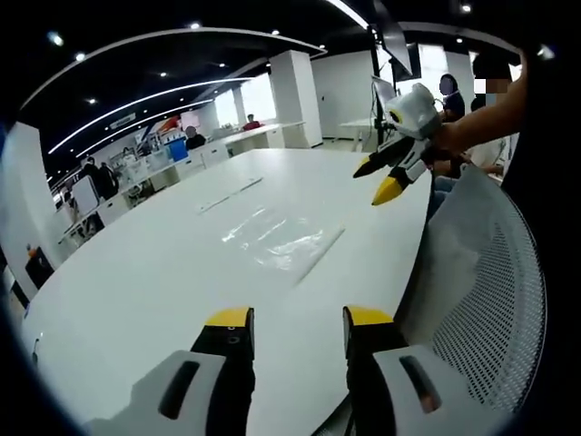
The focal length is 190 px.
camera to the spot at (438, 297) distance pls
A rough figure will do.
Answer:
19 cm.
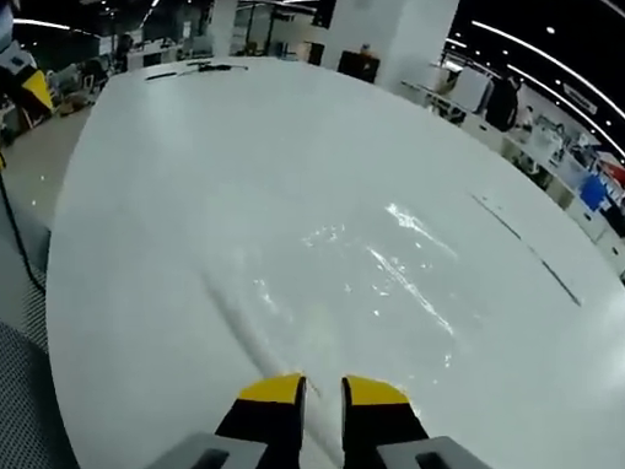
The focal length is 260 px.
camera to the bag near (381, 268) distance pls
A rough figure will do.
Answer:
22 cm.
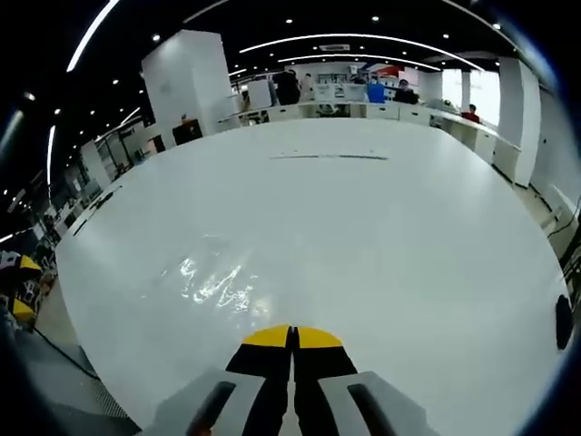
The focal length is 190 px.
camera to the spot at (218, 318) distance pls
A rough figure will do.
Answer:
17 cm.
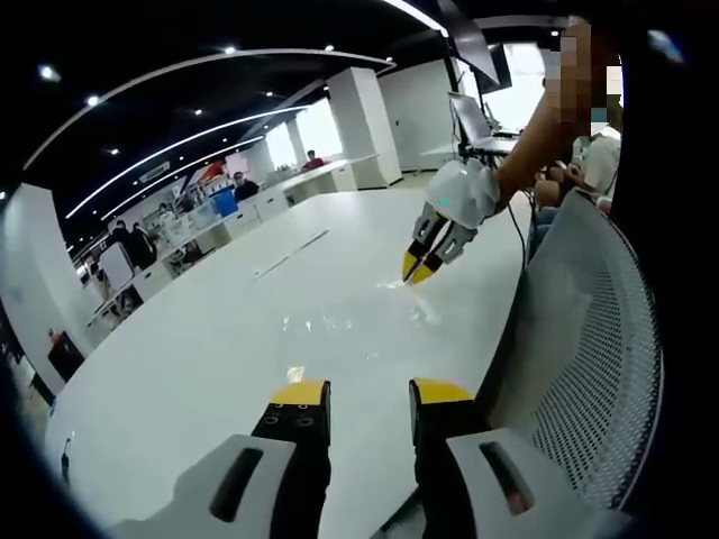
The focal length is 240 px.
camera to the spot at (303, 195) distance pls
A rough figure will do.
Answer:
336 cm.
